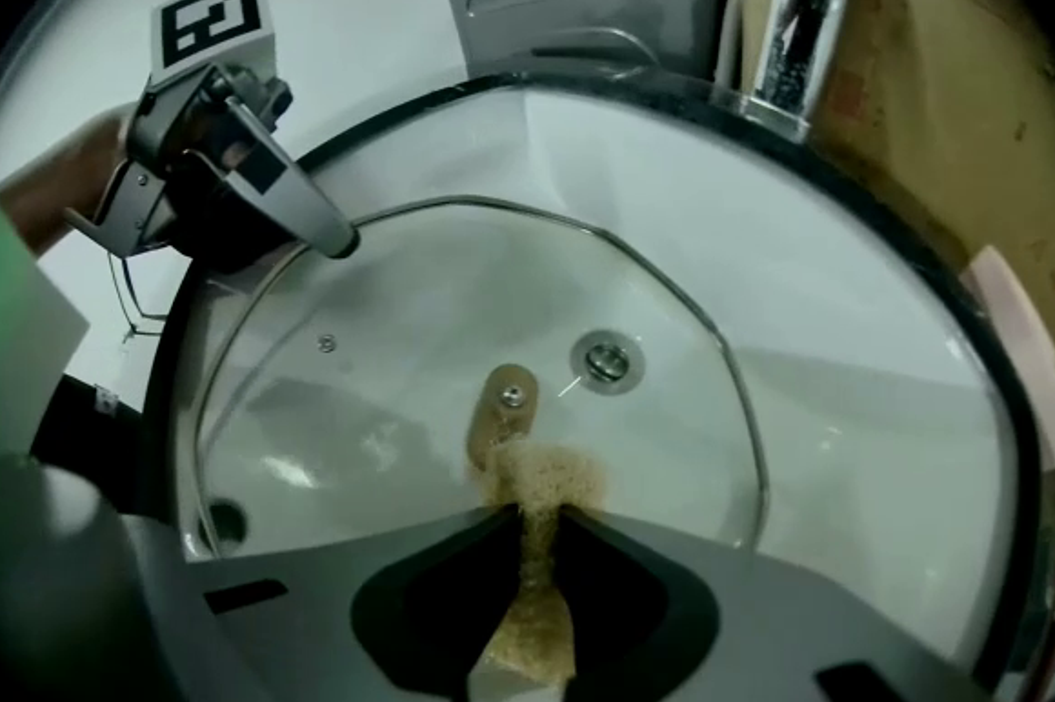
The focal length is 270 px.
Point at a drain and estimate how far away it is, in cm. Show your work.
Location: (606, 361)
Opposite edges: (570, 361), (644, 361)
Apparent span = 644 - 570 = 74 px
Physical span: about 6.0 cm
Distance = focal length * physical span / apparent span = 270 * 6.0 / 74 = 21.9 cm
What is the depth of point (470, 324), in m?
0.215
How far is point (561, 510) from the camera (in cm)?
10.0
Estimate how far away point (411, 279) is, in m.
0.215
